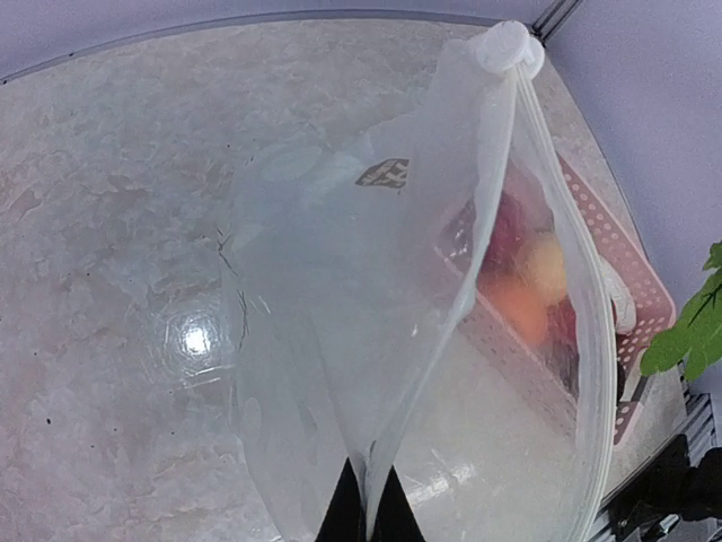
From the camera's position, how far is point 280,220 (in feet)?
1.15

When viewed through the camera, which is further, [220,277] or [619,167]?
[619,167]

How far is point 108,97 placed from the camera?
355mm

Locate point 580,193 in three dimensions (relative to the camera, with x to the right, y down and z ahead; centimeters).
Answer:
(24.2, -8.7, 39.2)

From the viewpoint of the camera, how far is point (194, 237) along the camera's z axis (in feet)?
1.13

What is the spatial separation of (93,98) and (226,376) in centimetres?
34.2

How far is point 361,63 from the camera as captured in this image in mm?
450

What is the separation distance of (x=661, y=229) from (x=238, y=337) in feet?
2.13

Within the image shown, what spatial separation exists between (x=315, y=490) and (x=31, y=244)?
1.147 ft

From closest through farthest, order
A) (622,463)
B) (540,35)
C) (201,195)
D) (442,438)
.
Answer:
(442,438) < (201,195) < (622,463) < (540,35)

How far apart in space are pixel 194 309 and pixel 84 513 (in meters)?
0.22

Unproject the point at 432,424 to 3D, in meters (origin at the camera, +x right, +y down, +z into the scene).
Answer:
(0.061, 0.132, 0.328)

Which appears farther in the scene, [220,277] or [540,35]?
[540,35]

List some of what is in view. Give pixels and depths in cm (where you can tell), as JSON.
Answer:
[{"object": "hazy bag", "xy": [339, 339]}, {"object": "counter", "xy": [113, 282], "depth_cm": 31.2}]

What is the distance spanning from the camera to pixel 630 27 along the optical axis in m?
0.47

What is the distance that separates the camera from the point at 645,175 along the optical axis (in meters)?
0.54

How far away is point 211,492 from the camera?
0.942 feet

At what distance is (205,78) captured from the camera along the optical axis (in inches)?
15.37
